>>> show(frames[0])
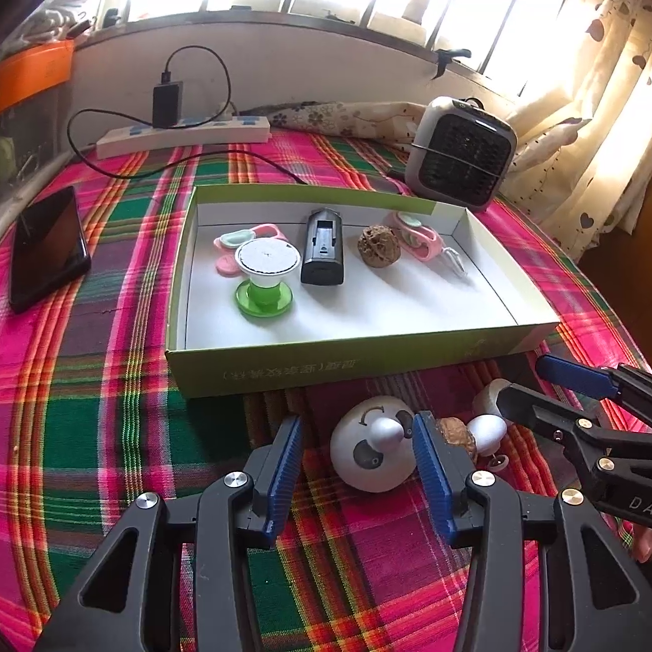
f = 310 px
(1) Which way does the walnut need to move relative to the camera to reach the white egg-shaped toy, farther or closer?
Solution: closer
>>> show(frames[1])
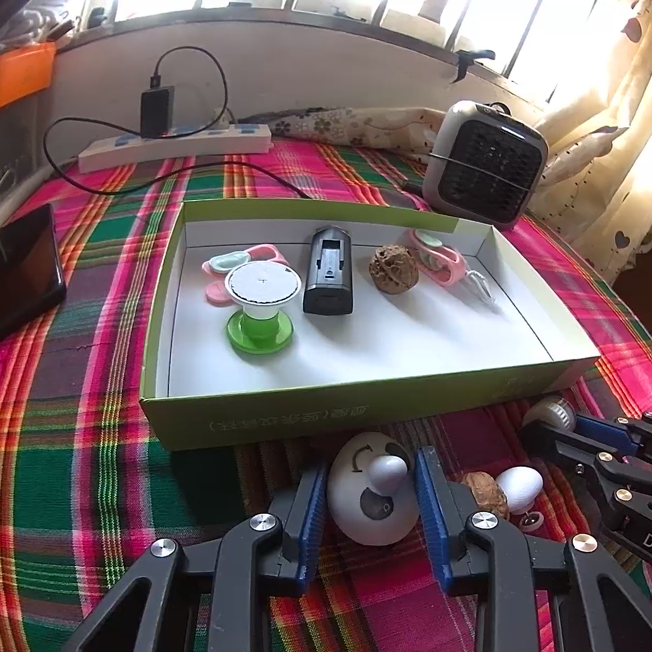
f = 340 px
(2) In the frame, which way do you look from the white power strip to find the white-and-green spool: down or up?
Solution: down
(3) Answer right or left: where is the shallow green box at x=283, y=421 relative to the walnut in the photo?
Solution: left
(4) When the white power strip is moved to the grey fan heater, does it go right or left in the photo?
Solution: right
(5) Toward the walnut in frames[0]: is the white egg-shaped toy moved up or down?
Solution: up
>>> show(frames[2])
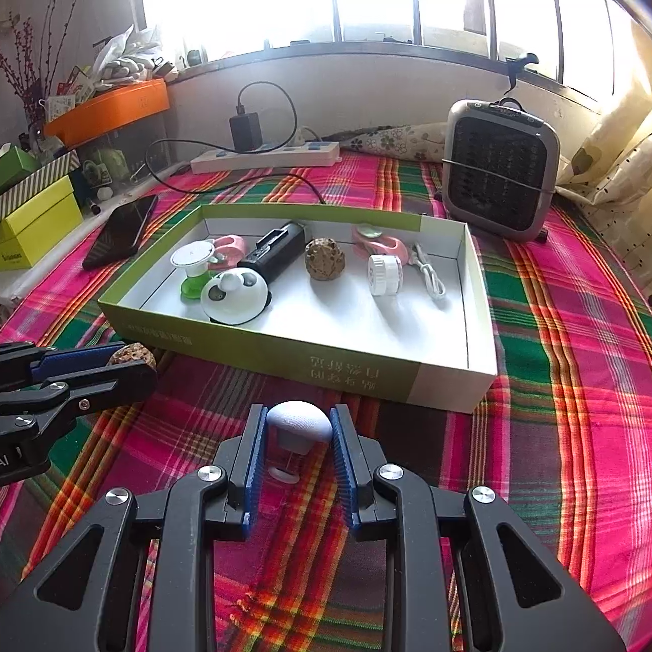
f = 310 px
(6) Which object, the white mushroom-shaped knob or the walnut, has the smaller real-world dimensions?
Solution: the white mushroom-shaped knob
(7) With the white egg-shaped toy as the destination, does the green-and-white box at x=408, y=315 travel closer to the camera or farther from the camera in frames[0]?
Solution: closer
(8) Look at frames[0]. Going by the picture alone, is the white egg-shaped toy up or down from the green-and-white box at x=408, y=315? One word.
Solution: down
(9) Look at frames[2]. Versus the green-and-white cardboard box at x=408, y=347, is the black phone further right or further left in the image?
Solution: left
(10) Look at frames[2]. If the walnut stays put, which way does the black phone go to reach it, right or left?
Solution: right
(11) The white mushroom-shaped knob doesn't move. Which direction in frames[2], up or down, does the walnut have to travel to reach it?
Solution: down
